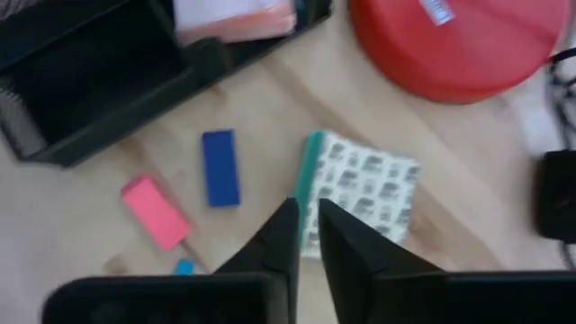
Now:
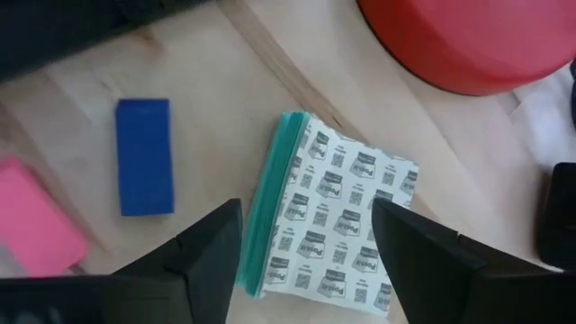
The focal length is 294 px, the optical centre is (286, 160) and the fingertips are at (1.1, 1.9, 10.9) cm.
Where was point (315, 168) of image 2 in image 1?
[335, 169]
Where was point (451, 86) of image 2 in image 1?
[441, 100]
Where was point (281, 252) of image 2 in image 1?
[314, 229]
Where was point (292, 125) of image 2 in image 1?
[316, 140]
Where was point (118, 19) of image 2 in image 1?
[198, 84]
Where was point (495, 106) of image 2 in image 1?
[484, 110]
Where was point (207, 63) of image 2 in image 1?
[256, 102]
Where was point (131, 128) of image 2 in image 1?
[213, 150]
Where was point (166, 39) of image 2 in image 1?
[228, 88]
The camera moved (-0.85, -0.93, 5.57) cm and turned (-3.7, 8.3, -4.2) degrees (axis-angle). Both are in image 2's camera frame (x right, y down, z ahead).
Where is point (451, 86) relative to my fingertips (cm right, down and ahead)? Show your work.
Same point in image 1: (441, 100)
Lens distortion: small
Without the rotation = (441, 100) rotated by (3.7, -8.3, 4.2) degrees = (396, 94)
Shift in x = 396 − 451 = -55 px
Pixels from centre = 396 − 286 = 110 px
Depth = (focal length × move right − pixels from centre × move ahead) ÷ shift = (294 × (-0.85) − 110 × 5.57) ÷ (-55) = (-249.9 − 612.7) ÷ (-55) = -862.6 ÷ (-55) = 15.7 cm
Right of the camera = (x − centre x) × depth ÷ focal length = (451 − 286) × 15.7 ÷ 294 = 8.8 cm
Down from the camera = (y − centre y) × depth ÷ focal length = (86 − 160) × 15.7 ÷ 294 = -4.0 cm
Offset = (right, down, depth) − fingertips = (8.8, -4.0, 15.7) − (1.1, 1.9, 10.9) = (7.7, -5.9, 4.8) cm
Between the fingers? no
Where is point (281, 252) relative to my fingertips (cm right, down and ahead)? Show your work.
Same point in image 1: (314, 229)
Lens distortion: small
Without the rotation = (314, 229) rotated by (3.7, -8.3, 4.2) degrees = (267, 209)
Shift in y = 209 − 252 = -43 px
Pixels from centre = 209 − 160 = 49 px
Depth = (focal length × move down − pixels from centre × move ahead) ÷ shift = (294 × (-0.93) − 49 × 5.57) ÷ (-43) = (-273.42 − 272.93) ÷ (-43) = -546.35 ÷ (-43) = 12.7 cm
Right of the camera = (x − centre x) × depth ÷ focal length = (281 − 286) × 12.7 ÷ 294 = -0.2 cm
Down from the camera = (y − centre y) × depth ÷ focal length = (252 − 160) × 12.7 ÷ 294 = 4.0 cm
Offset = (right, down, depth) − fingertips = (-0.2, 4.0, 12.7) − (1.1, 1.9, 10.9) = (-1.3, 2.1, 1.8) cm
Between the fingers? no
